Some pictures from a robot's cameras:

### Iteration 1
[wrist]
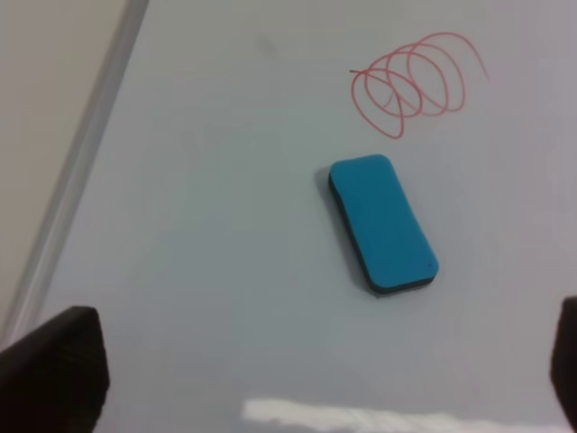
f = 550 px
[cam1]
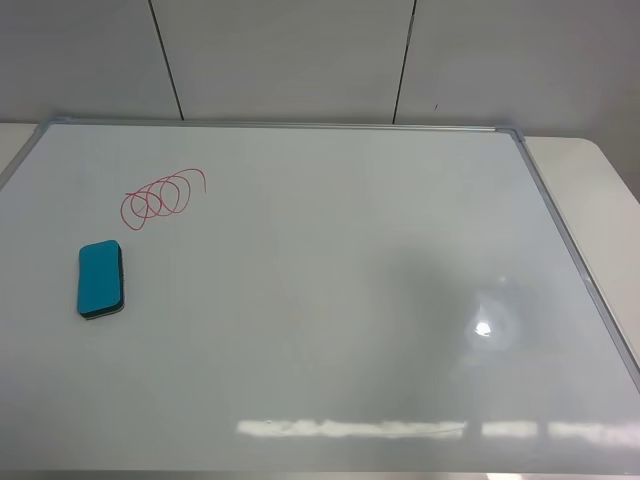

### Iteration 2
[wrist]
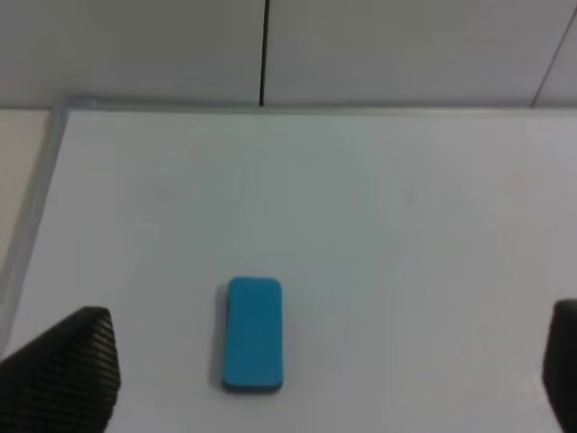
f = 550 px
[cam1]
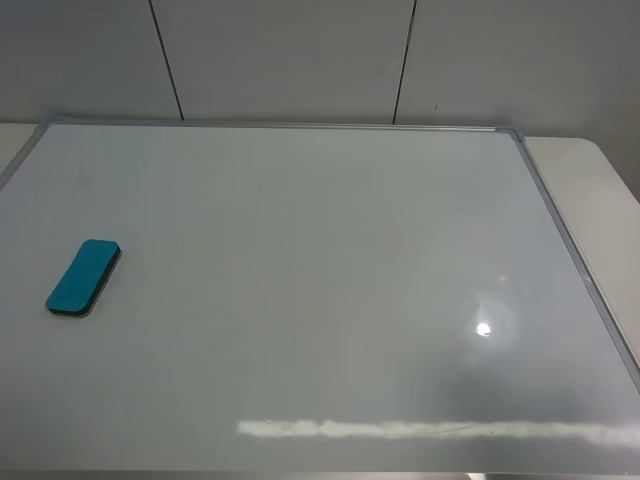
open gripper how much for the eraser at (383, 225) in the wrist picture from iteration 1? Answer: About 4.9 centimetres.

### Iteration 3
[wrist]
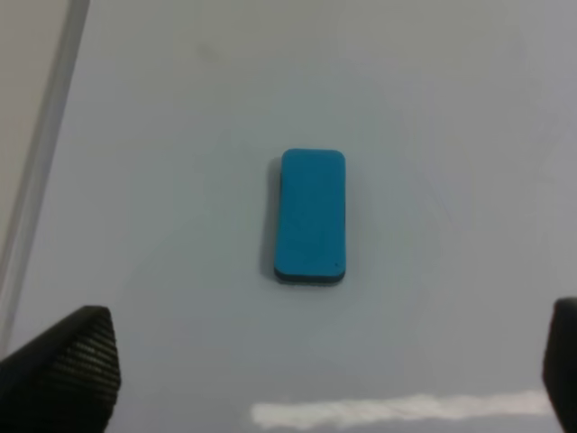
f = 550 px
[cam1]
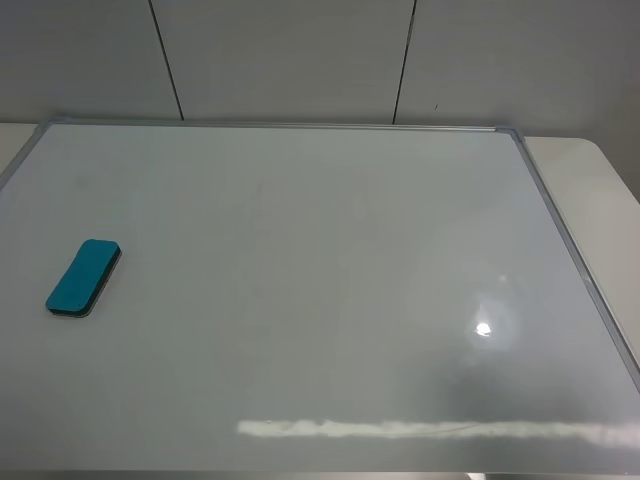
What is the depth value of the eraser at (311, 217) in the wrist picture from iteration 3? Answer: It's about 37.3 centimetres away.
